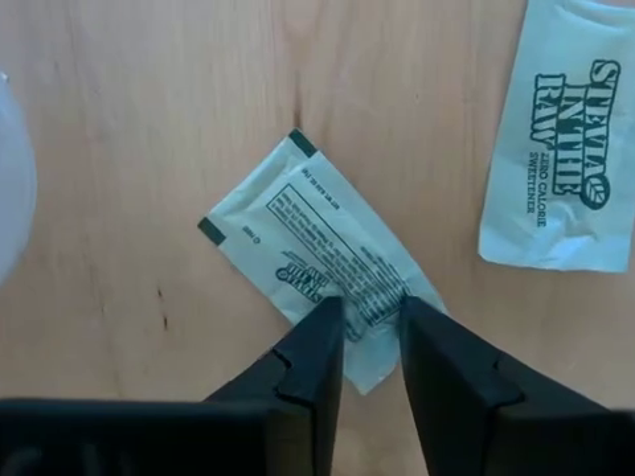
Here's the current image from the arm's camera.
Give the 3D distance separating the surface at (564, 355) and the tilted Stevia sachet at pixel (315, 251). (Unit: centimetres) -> about 6.3 cm
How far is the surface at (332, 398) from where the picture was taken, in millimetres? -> about 81 mm
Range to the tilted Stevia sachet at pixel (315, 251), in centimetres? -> about 9.7 cm
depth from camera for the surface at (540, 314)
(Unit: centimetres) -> about 9.8 cm
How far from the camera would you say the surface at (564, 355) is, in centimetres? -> about 9.9 cm
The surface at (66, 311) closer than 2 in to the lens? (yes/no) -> no
